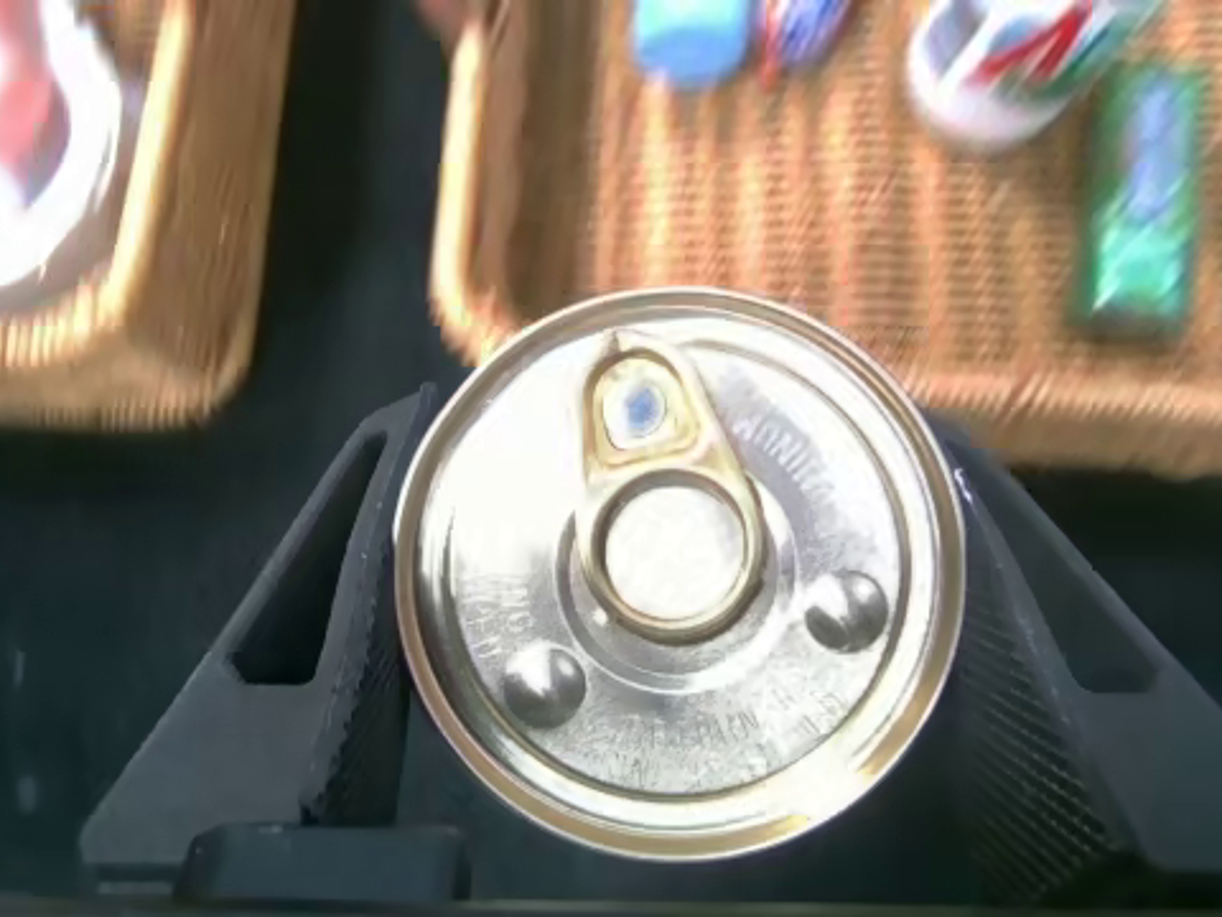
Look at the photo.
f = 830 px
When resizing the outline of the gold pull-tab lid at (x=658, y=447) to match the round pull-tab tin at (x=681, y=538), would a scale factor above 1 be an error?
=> No.
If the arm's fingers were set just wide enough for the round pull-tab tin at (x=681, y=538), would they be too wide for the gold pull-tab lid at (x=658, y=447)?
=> Yes.
